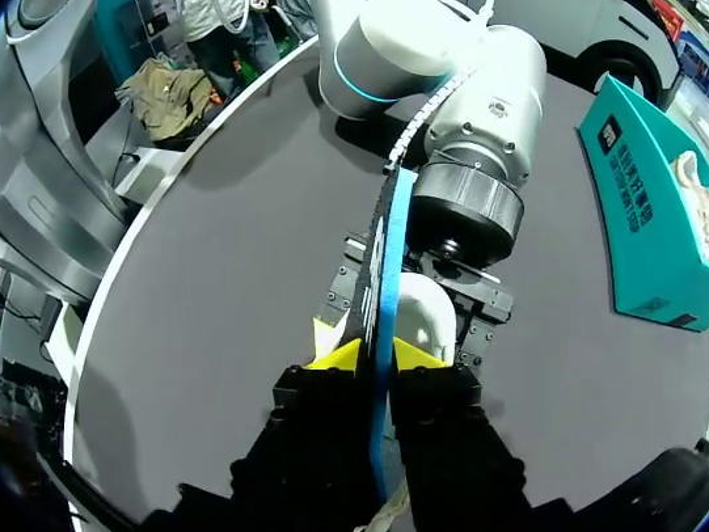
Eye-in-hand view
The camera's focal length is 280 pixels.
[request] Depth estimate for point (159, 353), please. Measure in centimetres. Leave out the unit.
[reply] 23.7
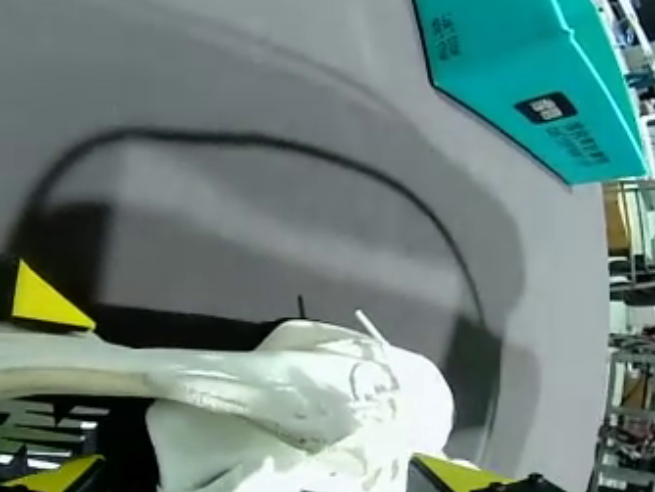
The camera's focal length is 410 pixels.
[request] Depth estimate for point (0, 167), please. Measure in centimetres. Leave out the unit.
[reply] 14.6
